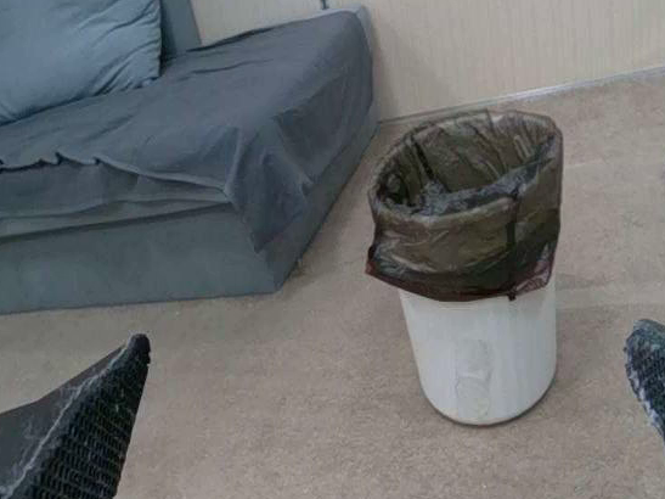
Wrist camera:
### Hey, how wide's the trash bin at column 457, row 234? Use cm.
21.7 cm

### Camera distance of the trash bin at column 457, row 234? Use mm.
It's roughly 656 mm from the lens.

